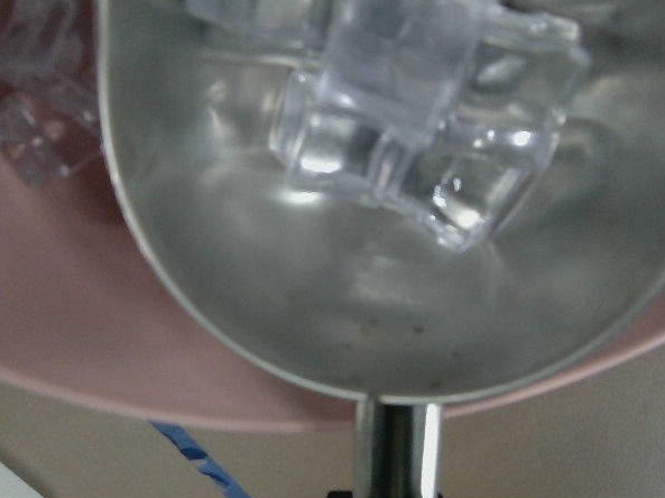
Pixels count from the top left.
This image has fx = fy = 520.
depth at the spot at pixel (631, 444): 23.2 centimeters
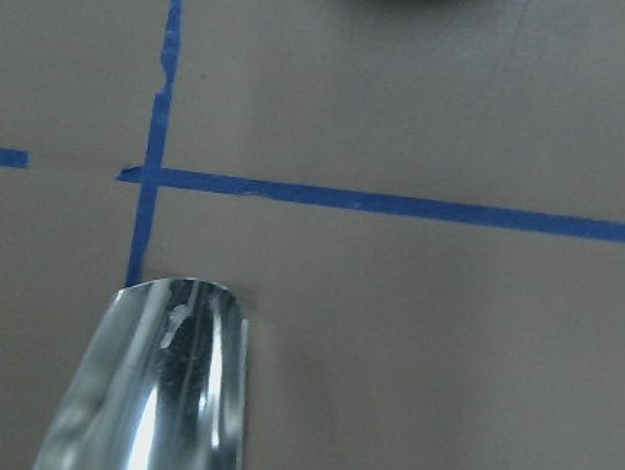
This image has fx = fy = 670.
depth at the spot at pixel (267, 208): 35.5 centimeters
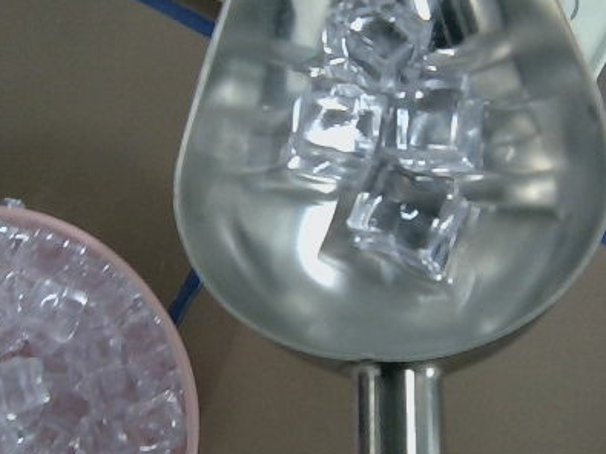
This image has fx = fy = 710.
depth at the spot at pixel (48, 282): 34.1 centimeters
